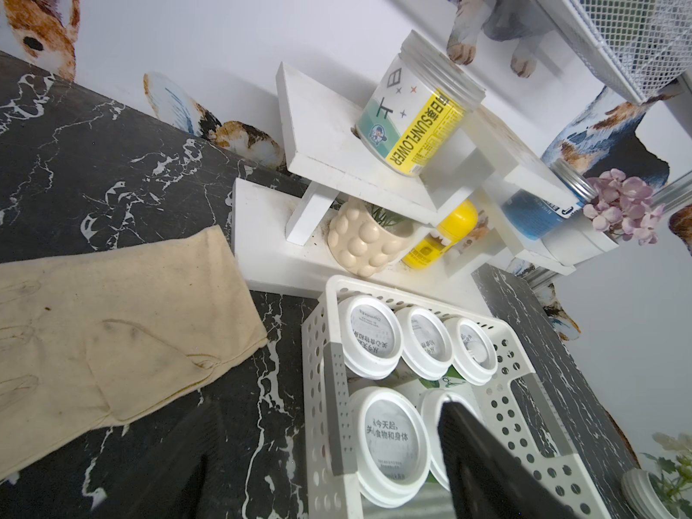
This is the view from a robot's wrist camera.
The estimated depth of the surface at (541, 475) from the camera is 14.0 in.
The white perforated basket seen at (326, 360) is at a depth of 9.2 in.
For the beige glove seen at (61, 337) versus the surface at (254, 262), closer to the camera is the beige glove seen at (61, 337).
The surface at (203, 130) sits 16.1 in from the camera.
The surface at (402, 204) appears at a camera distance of 10.2 in.
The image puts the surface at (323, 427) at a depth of 8.8 in.
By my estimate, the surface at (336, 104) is 11.6 in from the camera.
